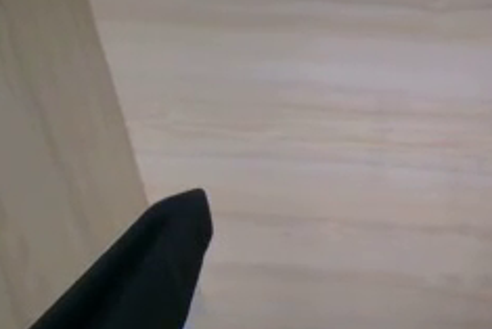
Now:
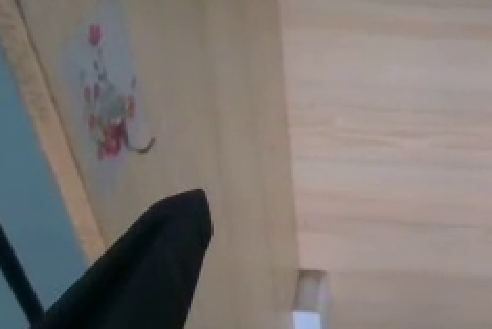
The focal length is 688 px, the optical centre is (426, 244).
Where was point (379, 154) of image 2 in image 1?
[217, 144]
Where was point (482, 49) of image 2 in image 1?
[293, 39]
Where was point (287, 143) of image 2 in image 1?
[122, 133]
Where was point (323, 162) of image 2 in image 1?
[165, 152]
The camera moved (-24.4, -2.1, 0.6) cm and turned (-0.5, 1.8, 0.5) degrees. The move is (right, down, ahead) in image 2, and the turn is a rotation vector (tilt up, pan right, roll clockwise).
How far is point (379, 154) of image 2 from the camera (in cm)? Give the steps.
Match in image 1: (217, 144)
Lens distortion: small
Corrected for the turn = (217, 144) rotated by (0.5, -1.8, -0.5) degrees = (192, 139)
Shift in x = 192 - 379 = -187 px
Pixels from centre = 192 - 426 = -234 px
Depth = (focal length × move right - pixels from centre × move ahead) / shift = (688 × (-24.4) - (-234) × 0.6) / (-187) = (-16787.2 - (-140.4)) / (-187) = -16646.8 / (-187) = 89.0 cm
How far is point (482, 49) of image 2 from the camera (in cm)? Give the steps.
Match in image 1: (293, 39)
Lens distortion: small
Corrected for the turn = (293, 39) rotated by (0.5, -1.8, -0.5) degrees = (268, 32)
Shift in x = 268 - 482 = -214 px
Pixels from centre = 268 - 426 = -158 px
Depth = (focal length × move right - pixels from centre × move ahead) / shift = (688 × (-24.4) - (-158) × 0.6) / (-214) = (-16787.2 - (-94.8)) / (-214) = -16692.4 / (-214) = 78.0 cm
